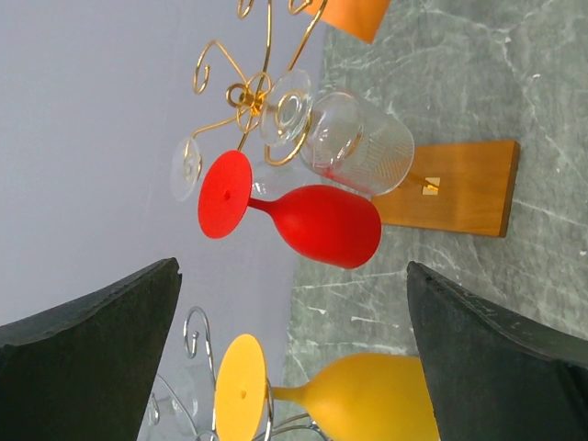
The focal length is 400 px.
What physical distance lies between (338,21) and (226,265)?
17.74 inches

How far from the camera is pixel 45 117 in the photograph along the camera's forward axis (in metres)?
0.531

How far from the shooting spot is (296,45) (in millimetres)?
799

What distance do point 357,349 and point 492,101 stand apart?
41.4 cm

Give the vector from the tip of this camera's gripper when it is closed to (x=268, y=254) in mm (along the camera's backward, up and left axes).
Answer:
(-603, -45, 46)

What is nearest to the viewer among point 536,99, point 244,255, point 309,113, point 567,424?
point 567,424

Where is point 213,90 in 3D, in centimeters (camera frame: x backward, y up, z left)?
(-68.5, 22.3, 13.7)

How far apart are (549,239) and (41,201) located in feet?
2.074

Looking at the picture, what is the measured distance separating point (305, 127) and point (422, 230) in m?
0.361

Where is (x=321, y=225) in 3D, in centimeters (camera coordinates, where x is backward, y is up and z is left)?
(-36.9, -0.5, -2.5)

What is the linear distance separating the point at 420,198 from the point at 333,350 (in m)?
0.291

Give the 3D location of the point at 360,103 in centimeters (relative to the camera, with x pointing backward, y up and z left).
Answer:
(-30.3, 9.0, -5.1)

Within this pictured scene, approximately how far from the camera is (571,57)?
18.01 inches

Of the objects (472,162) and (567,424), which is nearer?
(567,424)

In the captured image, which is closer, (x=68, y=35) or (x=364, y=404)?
(x=364, y=404)

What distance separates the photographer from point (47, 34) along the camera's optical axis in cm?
53.2

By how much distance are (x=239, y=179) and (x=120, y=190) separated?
341mm

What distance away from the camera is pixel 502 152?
0.483 metres

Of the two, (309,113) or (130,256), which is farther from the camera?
(130,256)

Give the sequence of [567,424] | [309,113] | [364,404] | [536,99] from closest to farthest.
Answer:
[567,424], [309,113], [364,404], [536,99]

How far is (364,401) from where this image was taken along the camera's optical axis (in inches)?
11.42

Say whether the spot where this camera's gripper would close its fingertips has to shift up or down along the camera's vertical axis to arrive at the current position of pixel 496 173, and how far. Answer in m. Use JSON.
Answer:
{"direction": "up", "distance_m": 0.077}

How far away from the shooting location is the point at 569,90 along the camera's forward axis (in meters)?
0.453

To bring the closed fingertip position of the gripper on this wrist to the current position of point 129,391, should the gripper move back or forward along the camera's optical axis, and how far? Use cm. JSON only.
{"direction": "back", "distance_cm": 3.9}

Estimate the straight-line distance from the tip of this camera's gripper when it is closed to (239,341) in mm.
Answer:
162

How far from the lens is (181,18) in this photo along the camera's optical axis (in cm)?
64.8

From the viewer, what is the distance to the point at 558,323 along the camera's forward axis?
41.9 cm
